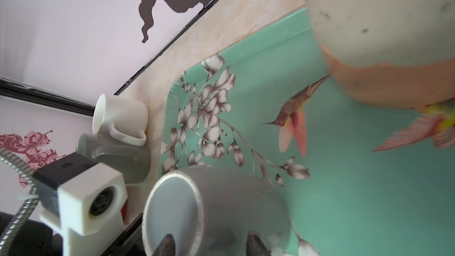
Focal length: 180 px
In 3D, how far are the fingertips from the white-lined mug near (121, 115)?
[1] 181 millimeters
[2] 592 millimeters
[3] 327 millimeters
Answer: [3] 327 millimeters
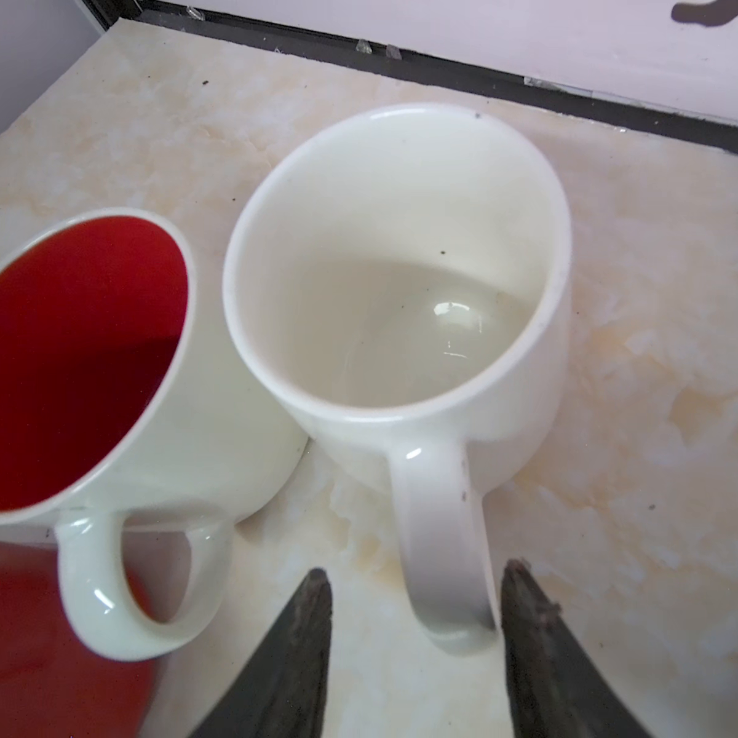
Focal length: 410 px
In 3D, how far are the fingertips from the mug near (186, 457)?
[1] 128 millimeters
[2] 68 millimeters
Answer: [2] 68 millimeters
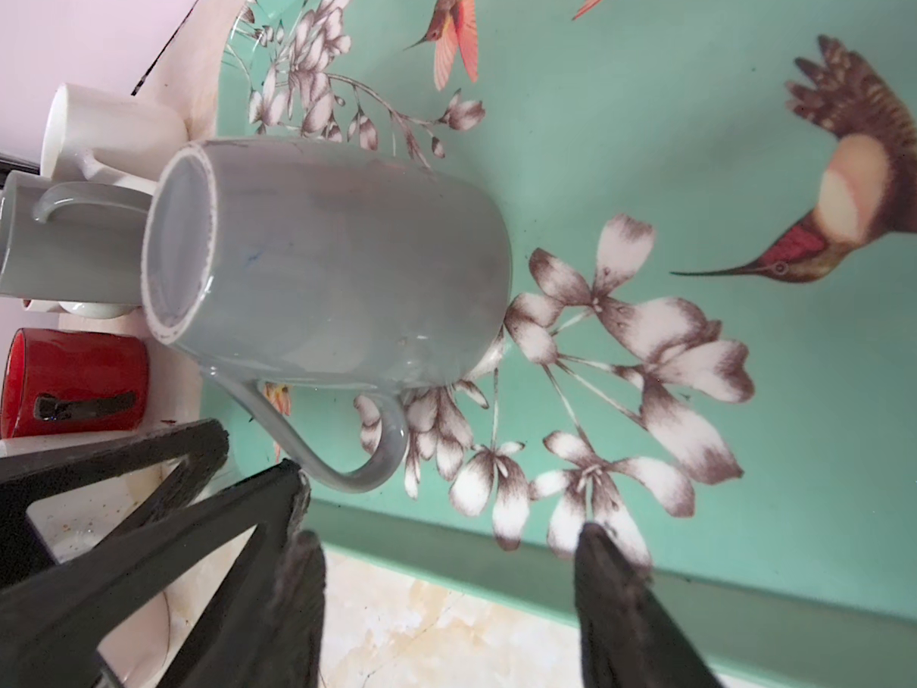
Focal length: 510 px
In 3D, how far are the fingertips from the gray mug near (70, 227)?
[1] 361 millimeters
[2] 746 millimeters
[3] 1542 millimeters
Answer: [1] 361 millimeters
